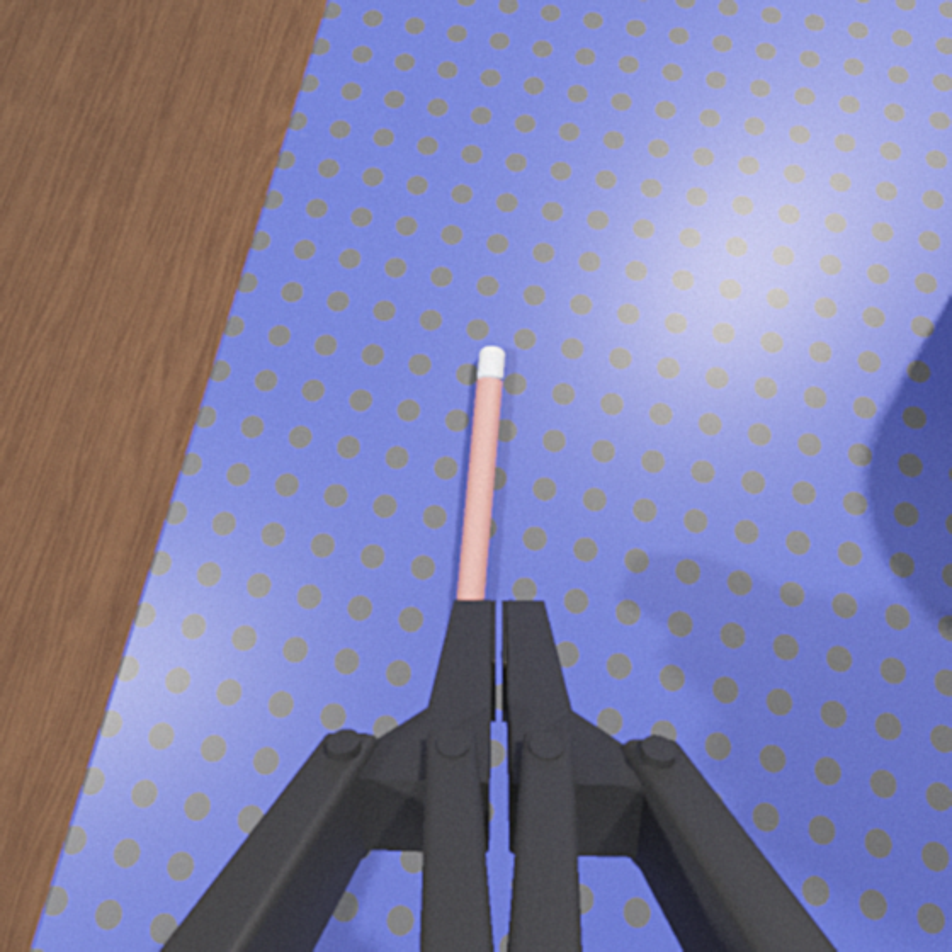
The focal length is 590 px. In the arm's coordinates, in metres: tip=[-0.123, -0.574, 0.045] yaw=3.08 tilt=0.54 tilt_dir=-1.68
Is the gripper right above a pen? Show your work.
Pen: pixel (481, 475)
Spot straight below the gripper: (492, 613)
Offset right in the image ≈ -0.005 m
Offset up in the image ≈ 0.042 m
Image right, in the arm's axes = (cos(yaw), sin(yaw)) = (cos(3.08), sin(3.08)) = (-0.998, 0.062)
Image up, in the arm's axes = (-sin(yaw), cos(yaw)) = (-0.062, -0.998)
Move = offset right · image right + offset up · image up = -0.005 · (-0.998, 0.062) + 0.042 · (-0.062, -0.998) = (0.002, -0.042) m
Goal = tip + move = (-0.123, -0.574) + (0.002, -0.042) = (-0.121, -0.616) m
Length of the move = √(0.002² + (-0.042)²) = 0.042 m
Lined up (within 0.02 m)? 0.042 ≥ 0.02, so no
